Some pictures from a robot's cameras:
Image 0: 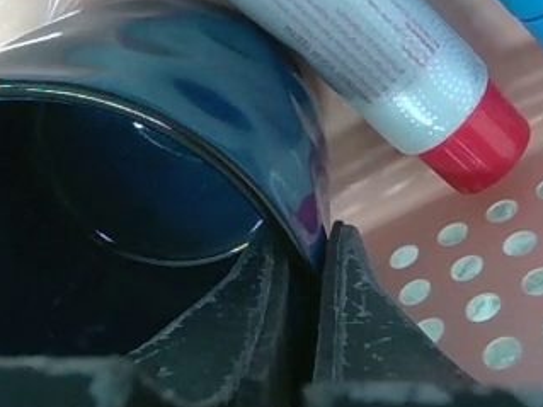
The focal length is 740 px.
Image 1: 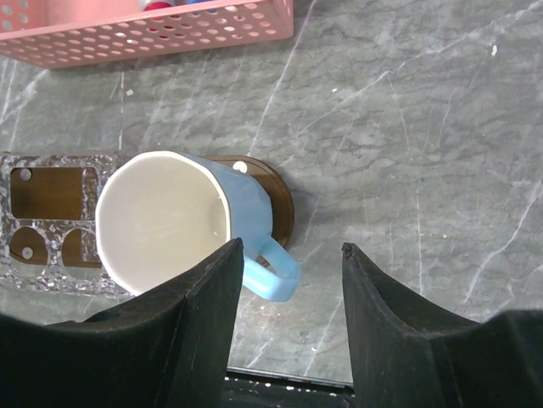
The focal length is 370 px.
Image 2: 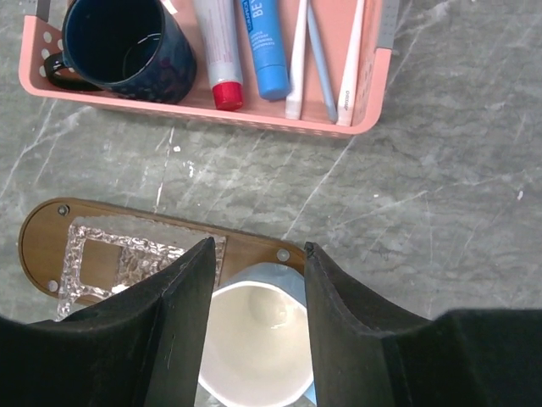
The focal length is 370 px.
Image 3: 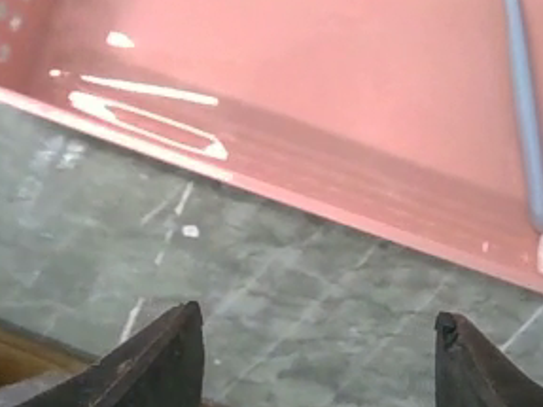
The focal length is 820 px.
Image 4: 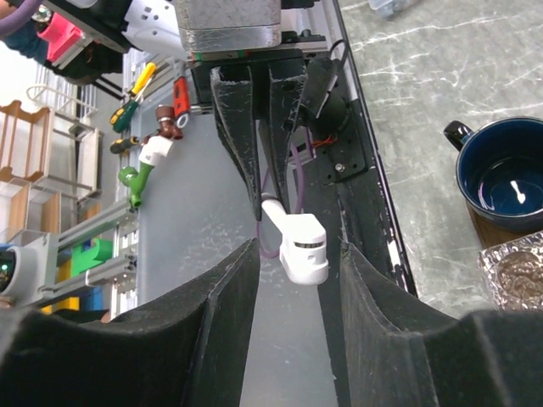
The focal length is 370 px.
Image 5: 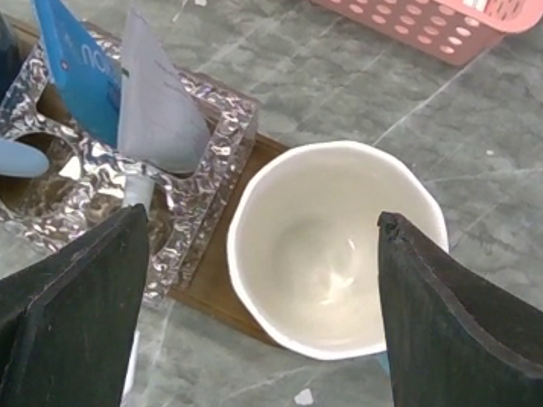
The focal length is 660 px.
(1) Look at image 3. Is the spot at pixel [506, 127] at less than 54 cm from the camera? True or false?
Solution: true
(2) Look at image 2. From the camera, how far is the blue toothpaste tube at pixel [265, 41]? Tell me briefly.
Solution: Maybe 33.0 cm.
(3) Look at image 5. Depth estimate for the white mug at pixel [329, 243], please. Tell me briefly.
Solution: 26.0 cm, roughly.
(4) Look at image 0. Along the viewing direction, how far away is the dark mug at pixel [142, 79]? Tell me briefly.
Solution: Somewhere near 12.4 cm.
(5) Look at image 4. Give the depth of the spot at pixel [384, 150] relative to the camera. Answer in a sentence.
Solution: The depth is 48.3 cm.
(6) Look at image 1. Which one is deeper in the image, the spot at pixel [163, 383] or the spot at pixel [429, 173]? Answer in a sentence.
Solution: I think the spot at pixel [429, 173].
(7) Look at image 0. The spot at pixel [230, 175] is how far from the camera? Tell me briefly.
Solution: Depth: 11.8 cm.
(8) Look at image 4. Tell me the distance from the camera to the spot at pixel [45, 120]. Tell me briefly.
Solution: Roughly 256.7 cm from the viewpoint.
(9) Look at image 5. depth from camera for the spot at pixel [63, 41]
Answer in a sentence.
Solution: I'd say 22.6 cm.
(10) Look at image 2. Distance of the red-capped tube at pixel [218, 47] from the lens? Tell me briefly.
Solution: Somewhere near 33.6 cm.
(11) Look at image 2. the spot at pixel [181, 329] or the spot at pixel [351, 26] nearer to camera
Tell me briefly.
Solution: Closer: the spot at pixel [181, 329]
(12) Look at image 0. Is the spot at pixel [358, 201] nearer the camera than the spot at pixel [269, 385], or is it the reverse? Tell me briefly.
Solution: The spot at pixel [269, 385], it seems.
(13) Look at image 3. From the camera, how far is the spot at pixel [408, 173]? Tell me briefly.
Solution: Depth: 37.6 cm.
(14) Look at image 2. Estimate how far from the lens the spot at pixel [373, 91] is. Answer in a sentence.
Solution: It's roughly 26.7 cm from the lens.
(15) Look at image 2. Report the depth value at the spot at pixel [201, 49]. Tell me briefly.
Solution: Around 36.6 cm.
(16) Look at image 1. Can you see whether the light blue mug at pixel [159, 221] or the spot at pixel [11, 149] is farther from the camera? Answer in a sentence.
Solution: The spot at pixel [11, 149] lies farther out.
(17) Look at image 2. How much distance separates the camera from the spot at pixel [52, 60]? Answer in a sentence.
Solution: That's 30.7 cm.
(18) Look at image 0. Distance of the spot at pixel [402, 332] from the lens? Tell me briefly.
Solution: Somewhere near 8.8 cm.
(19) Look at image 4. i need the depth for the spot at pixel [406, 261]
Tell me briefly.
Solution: 42.7 cm, roughly.
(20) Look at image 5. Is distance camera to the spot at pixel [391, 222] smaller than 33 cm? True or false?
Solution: true
